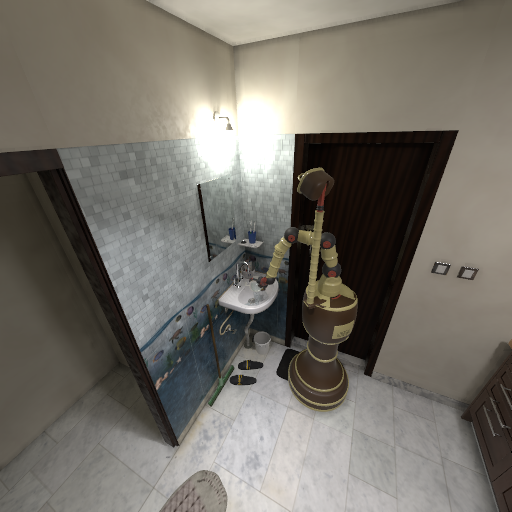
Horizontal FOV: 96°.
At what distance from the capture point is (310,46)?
1.287m

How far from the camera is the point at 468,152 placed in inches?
47.44

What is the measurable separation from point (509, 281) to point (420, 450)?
54.15 inches

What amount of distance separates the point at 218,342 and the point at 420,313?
1.640m

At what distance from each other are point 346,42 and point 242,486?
2.803 meters

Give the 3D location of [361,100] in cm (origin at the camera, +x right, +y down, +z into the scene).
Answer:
(60.2, -88.7, 129.8)

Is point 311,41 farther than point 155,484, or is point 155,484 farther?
point 155,484

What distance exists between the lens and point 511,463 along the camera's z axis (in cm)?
132.1

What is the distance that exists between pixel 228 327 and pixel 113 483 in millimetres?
1297

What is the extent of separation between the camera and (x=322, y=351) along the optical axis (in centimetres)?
179.9

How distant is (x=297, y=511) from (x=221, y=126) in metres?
2.531

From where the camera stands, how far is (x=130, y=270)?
108.3 cm

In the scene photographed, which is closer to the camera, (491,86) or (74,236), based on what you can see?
(74,236)

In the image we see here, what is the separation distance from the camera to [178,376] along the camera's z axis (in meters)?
1.588

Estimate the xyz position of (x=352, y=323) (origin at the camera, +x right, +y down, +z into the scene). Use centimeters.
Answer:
(67.4, 47.1, 158.9)

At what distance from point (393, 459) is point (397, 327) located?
3.072 feet

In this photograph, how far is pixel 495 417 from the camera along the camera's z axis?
1.514m

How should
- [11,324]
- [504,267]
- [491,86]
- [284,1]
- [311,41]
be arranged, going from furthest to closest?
[11,324], [504,267], [311,41], [491,86], [284,1]

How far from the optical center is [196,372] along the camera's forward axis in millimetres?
1792

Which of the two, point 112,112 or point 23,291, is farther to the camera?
point 23,291

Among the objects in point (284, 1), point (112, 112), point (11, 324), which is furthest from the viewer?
point (11, 324)

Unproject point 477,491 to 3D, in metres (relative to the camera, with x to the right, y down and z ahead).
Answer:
(1.467, 1.559, 1.507)

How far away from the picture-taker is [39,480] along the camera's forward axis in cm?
161.8
